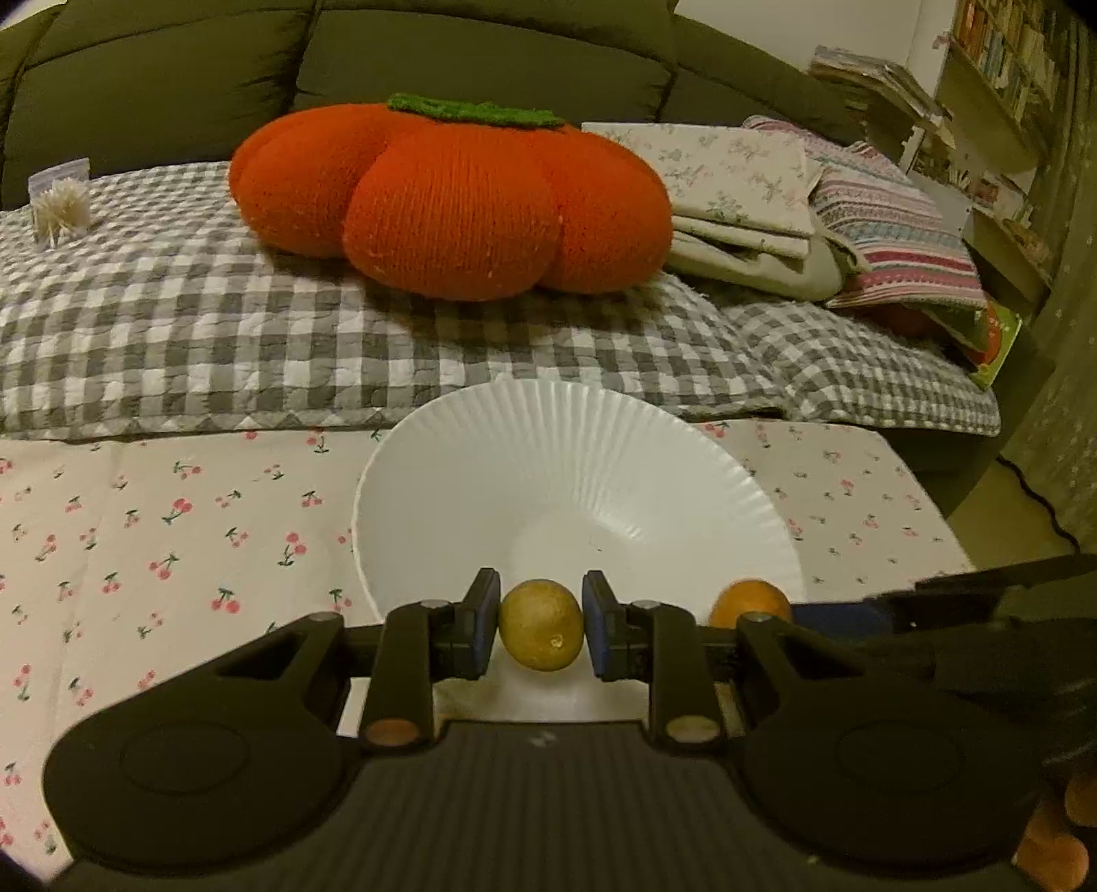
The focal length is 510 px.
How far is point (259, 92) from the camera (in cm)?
51.7
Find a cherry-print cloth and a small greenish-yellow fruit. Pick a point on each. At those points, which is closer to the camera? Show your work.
Cherry-print cloth: pixel (138, 521), depth ≈ 20.6 cm
Small greenish-yellow fruit: pixel (540, 635), depth ≈ 13.5 cm
Comparison: 13.5 < 20.6
Closer: small greenish-yellow fruit
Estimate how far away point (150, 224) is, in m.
0.323
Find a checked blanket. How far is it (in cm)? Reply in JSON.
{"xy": [206, 309], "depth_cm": 25.7}
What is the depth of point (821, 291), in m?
0.518
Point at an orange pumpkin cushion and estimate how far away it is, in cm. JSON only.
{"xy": [446, 199], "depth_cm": 25.4}
